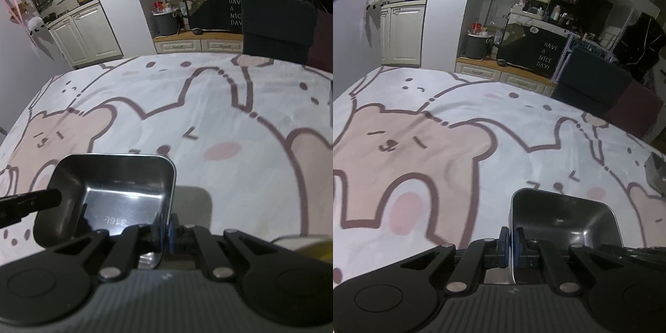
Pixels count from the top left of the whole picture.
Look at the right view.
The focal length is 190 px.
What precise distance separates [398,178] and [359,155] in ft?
0.32

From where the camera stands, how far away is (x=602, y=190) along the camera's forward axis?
32.6 centimetres

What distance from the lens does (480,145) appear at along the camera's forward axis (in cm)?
32.8

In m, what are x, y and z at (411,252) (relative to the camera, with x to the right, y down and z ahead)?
(-0.108, 0.100, 0.195)

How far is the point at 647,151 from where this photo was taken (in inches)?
18.94

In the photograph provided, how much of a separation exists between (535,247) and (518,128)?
30.4 centimetres

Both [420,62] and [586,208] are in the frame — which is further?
[420,62]

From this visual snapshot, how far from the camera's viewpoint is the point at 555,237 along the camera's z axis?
7.85 inches

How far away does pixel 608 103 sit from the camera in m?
1.00

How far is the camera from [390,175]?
10.00 inches

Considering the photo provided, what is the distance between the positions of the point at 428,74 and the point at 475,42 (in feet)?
5.21

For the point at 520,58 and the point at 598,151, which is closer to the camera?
the point at 598,151

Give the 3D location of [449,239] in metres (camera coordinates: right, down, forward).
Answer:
(-0.062, 0.088, 0.217)

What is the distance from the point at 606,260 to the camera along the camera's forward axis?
72mm

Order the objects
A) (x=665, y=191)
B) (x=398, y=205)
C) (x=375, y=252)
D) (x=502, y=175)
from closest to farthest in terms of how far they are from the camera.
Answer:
(x=375, y=252) < (x=398, y=205) < (x=502, y=175) < (x=665, y=191)

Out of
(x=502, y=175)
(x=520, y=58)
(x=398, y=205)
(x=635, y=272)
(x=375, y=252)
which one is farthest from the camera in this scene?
(x=520, y=58)

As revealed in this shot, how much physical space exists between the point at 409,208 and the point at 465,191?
0.273ft

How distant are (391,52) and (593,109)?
2306mm

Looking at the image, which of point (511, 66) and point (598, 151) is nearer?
point (598, 151)

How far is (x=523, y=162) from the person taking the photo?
1.060 ft

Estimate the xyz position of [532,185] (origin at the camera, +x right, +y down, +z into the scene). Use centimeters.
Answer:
(5.1, 3.0, 29.5)

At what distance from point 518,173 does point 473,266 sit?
0.24 m

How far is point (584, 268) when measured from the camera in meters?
0.07
